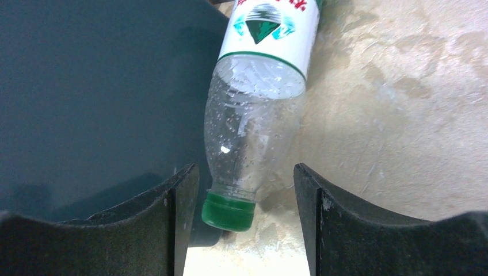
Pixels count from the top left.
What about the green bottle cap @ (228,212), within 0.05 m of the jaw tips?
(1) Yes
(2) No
1
